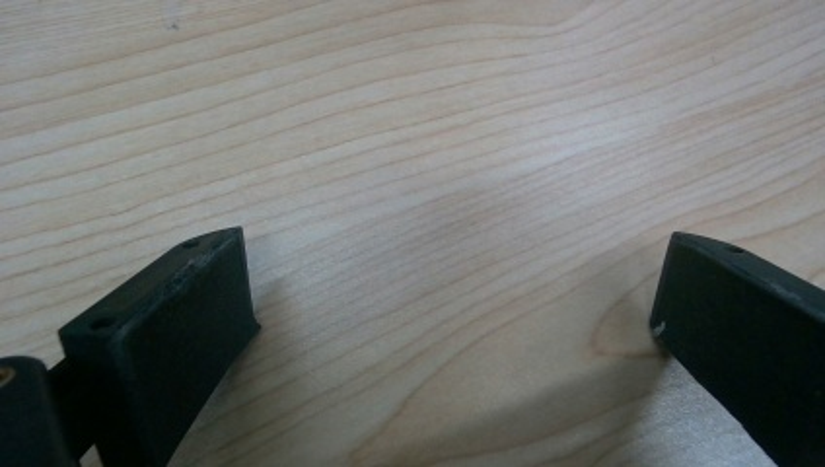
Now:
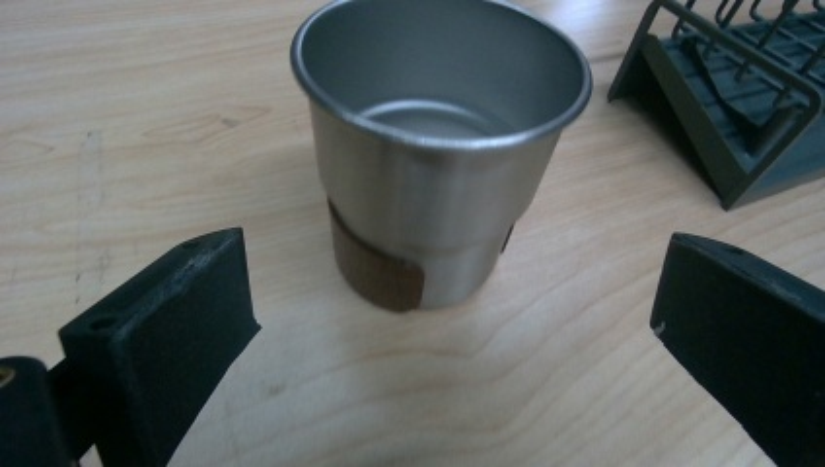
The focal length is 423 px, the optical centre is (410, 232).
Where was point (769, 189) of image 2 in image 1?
out of view
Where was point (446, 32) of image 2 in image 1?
out of view
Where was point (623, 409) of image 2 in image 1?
[682, 19]
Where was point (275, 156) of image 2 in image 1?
out of view
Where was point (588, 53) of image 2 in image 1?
out of view
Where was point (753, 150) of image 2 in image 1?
out of view
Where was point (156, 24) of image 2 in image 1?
out of view
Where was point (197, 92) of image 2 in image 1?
out of view
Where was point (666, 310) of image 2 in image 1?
on the gripper
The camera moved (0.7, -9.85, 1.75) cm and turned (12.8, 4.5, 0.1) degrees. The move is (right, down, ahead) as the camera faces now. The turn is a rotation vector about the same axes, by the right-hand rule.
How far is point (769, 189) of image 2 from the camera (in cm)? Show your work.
Match in image 1: out of view, so can't triangulate
Estimated depth ≈ 19.5 cm
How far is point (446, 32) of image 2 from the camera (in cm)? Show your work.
Match in image 1: out of view, so can't triangulate
Estimated depth ≈ 13.6 cm
